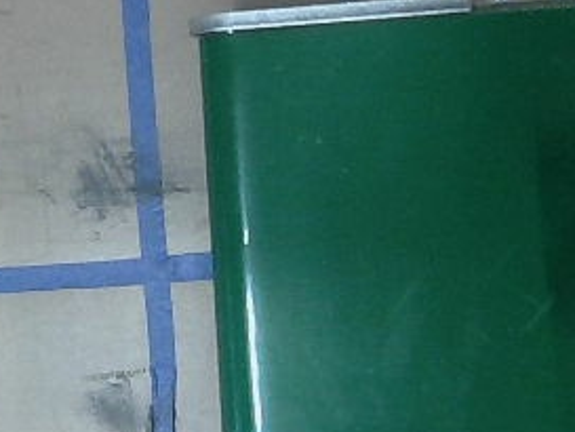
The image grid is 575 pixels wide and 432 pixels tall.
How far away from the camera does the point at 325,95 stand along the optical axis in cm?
29.2

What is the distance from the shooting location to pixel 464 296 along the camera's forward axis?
297 mm

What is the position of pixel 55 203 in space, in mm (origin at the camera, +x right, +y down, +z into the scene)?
(-88, -5, 366)

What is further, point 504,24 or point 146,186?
point 146,186

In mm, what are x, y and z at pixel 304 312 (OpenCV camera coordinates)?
(5, 29, 298)

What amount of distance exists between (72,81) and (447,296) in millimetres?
161

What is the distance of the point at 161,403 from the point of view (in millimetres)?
370

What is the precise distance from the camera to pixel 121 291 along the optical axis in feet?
1.206

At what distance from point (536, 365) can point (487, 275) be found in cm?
2.9

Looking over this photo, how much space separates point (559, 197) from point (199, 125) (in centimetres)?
13.2

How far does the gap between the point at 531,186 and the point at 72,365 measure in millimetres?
182

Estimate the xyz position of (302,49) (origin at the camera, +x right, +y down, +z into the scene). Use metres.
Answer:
(0.004, -0.050, 0.291)

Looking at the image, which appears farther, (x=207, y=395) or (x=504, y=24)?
(x=207, y=395)

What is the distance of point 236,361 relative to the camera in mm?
299

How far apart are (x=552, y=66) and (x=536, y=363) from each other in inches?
3.38

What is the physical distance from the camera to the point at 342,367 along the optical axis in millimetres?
299

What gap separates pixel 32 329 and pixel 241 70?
0.145m

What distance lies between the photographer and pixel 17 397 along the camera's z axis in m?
0.372

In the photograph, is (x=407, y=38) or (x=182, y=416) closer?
(x=407, y=38)

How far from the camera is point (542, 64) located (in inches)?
11.49

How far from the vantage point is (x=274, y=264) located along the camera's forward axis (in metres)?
0.297
